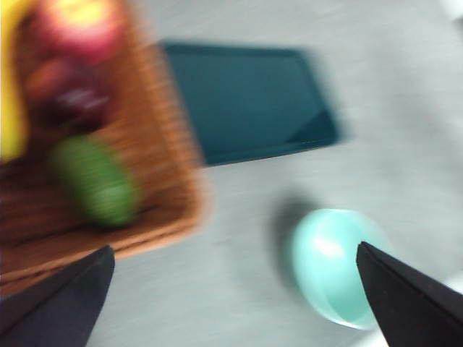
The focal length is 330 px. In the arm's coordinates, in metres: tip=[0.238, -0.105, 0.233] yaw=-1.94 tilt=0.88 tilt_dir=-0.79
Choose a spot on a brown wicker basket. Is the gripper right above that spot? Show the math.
Brown wicker basket: at (44, 236)
Spot straight below the gripper: (136, 294)
Gap right in the image ~ -0.081 m
Gap up in the image ~ 0.043 m
Image right, in the arm's axes = (cos(yaw), sin(yaw)) = (cos(-1.94), sin(-1.94)) = (-0.361, -0.933)
Image up, in the arm's axes = (-sin(yaw), cos(yaw)) = (0.933, -0.361)
Move = gap right * image right + gap up * image up = -0.081 * (-0.361, -0.933) + 0.043 * (0.933, -0.361) = (0.069, 0.060) m
New position = tip + move = (0.238, -0.105) + (0.069, 0.060) = (0.307, -0.045) m
Distance to move = sqrt(0.069**2 + 0.060**2) = 0.091 m
Lined up (within 0.02 m)? 0.091 >= 0.02, so no
